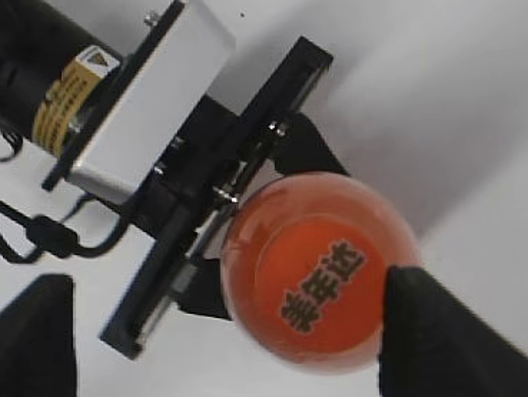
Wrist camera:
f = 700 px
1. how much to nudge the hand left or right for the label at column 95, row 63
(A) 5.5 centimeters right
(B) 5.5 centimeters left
B
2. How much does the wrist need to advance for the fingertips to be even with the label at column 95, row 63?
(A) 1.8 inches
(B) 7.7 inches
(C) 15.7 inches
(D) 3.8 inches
B
